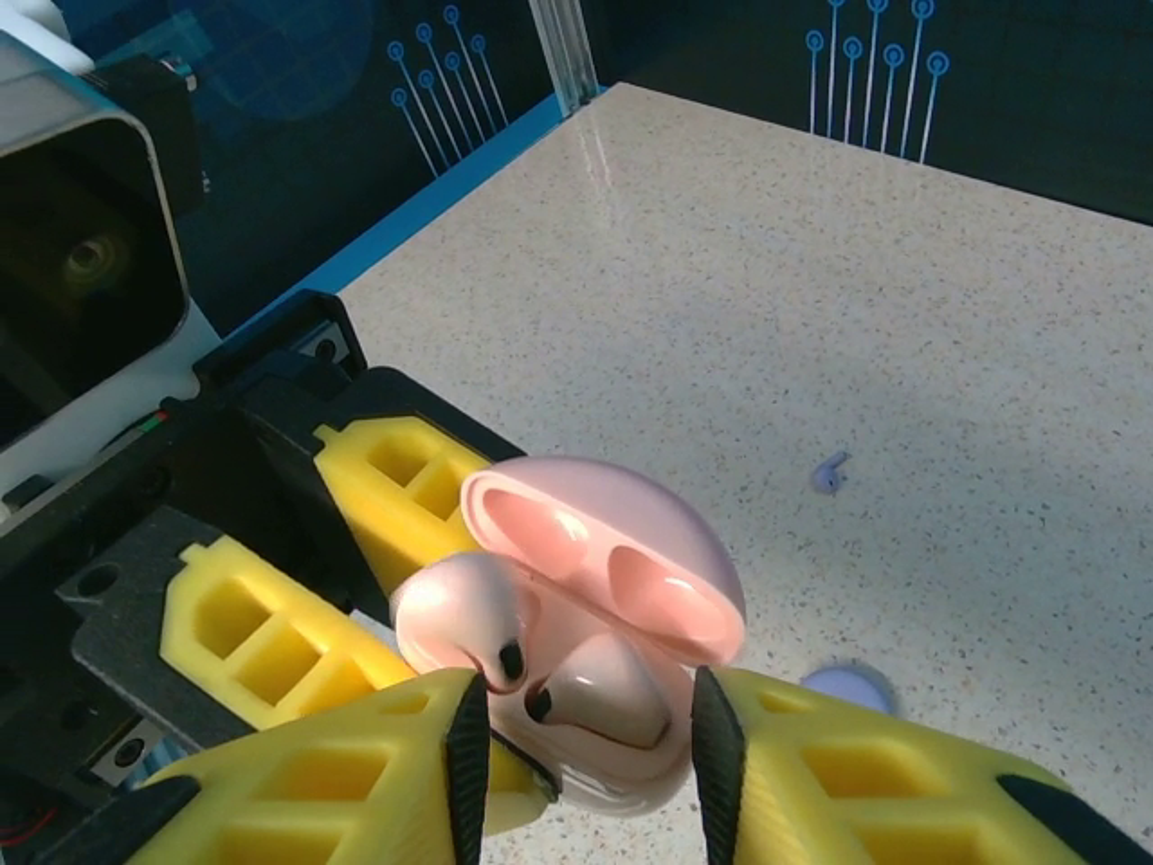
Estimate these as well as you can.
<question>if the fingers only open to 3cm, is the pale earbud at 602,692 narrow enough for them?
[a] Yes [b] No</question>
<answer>[a]</answer>
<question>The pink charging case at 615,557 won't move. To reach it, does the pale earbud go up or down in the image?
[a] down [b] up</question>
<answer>[b]</answer>
